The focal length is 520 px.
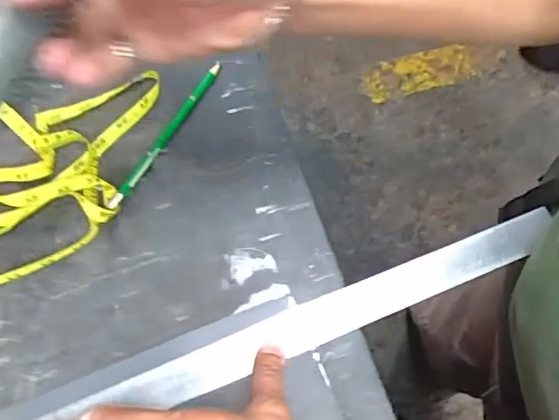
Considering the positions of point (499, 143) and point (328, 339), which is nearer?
point (328, 339)

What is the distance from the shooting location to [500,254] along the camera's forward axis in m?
0.41

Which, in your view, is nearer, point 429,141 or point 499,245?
point 499,245

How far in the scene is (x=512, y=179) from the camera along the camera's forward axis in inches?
55.03

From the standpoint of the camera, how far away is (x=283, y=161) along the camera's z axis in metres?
0.44

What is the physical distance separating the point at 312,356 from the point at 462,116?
4.043 ft

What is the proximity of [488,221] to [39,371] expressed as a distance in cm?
122.9

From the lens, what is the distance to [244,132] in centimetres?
45.0

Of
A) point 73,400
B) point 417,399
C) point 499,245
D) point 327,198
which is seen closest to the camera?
point 73,400

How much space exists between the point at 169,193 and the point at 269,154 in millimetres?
90

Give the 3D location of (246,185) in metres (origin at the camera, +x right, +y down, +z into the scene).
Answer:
(-0.027, -0.021, 0.431)

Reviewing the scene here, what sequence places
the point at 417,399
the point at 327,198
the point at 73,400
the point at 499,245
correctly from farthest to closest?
the point at 327,198
the point at 417,399
the point at 499,245
the point at 73,400

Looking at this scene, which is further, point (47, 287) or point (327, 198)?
point (327, 198)

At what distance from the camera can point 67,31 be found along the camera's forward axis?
25.5 cm

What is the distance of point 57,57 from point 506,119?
4.620ft

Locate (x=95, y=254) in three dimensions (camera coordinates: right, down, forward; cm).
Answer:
(-14.4, 3.5, 40.5)

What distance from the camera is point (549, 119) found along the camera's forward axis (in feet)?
4.64

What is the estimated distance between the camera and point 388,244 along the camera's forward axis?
1347mm

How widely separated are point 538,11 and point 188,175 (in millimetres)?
276

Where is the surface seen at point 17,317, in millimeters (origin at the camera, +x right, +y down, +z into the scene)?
(-195, 80, 387)

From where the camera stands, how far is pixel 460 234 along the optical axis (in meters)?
1.35

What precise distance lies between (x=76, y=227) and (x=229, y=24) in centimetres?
22.8

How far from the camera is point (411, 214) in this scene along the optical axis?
1.37 meters
